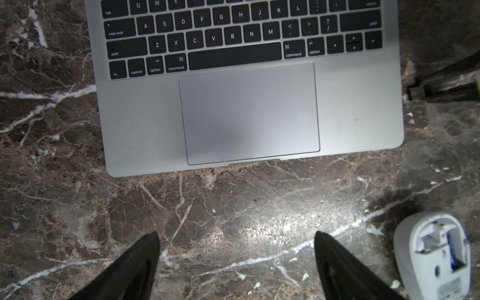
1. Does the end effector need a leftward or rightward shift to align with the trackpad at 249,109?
right
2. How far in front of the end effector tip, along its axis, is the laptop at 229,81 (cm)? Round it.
12 cm
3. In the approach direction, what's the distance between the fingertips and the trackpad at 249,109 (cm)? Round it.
11 cm
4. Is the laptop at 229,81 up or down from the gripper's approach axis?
up
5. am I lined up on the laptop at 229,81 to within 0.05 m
no
